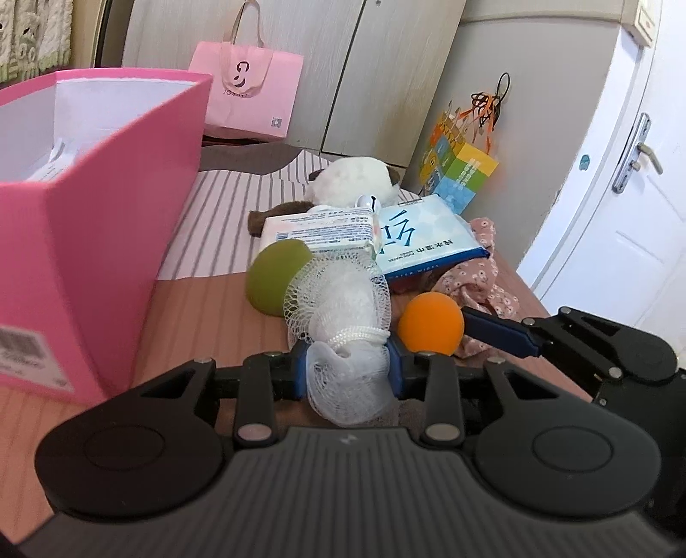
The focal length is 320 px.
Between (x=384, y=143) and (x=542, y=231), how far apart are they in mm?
665

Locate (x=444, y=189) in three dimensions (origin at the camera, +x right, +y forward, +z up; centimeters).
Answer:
(24.4, 75.8, 18.8)

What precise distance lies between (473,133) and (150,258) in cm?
81.3

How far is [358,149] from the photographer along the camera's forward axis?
1.064 meters

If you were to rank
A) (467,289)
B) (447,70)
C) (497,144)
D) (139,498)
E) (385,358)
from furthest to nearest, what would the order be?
(447,70)
(497,144)
(467,289)
(385,358)
(139,498)

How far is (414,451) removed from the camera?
0.053m

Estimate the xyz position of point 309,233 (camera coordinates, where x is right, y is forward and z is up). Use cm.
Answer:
(-2.4, 21.2, 2.1)

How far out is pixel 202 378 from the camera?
8.1cm

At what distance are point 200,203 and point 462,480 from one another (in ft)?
0.938

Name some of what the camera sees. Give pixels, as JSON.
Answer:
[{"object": "white mesh puff", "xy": [343, 326]}]

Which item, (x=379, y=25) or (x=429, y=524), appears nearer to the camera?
(x=429, y=524)

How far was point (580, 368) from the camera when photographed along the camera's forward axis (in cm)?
12.3

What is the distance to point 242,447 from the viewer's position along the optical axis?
0.181 feet

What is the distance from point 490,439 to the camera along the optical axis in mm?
54

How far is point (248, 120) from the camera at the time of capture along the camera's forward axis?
0.752 meters

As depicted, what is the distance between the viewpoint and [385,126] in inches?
40.73

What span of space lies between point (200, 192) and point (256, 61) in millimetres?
658

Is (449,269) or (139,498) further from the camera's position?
(449,269)
